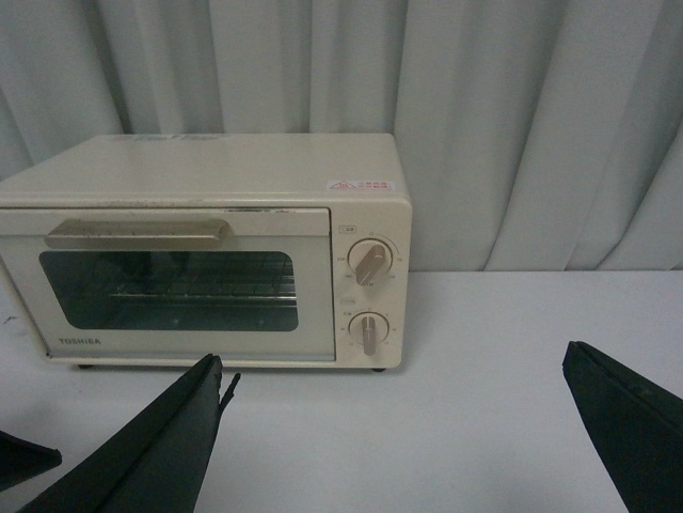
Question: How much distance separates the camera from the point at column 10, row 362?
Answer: 46.7 centimetres

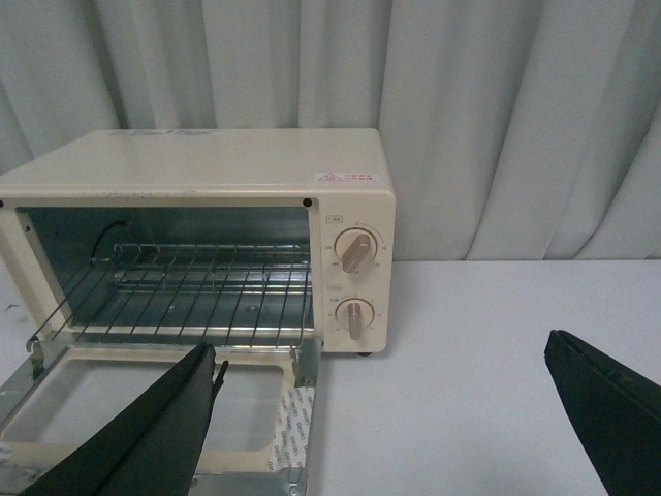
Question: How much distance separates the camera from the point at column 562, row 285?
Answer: 57.0 centimetres

